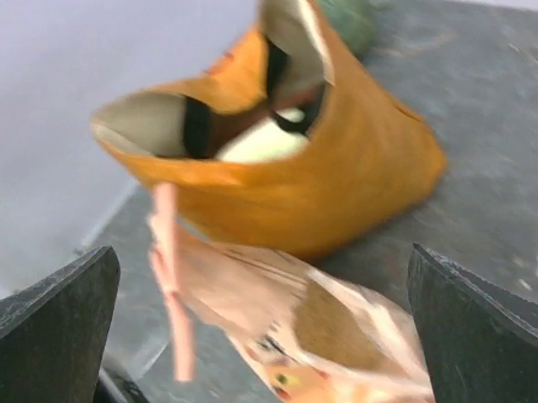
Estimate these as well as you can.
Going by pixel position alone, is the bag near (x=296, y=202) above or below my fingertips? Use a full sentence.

In the camera image, the bag near (x=296, y=202) is above the fingertips.

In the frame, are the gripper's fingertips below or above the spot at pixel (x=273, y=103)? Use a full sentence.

In the frame, the gripper's fingertips are below the spot at pixel (x=273, y=103).

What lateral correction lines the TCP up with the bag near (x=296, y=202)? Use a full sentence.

The horizontal offset in the image from the tool tip to the bag near (x=296, y=202) is 0.028 meters to the right.

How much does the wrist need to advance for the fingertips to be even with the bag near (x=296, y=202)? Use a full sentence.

For the fingertips to be even with the bag near (x=296, y=202), the arm must advance 0.187 meters.

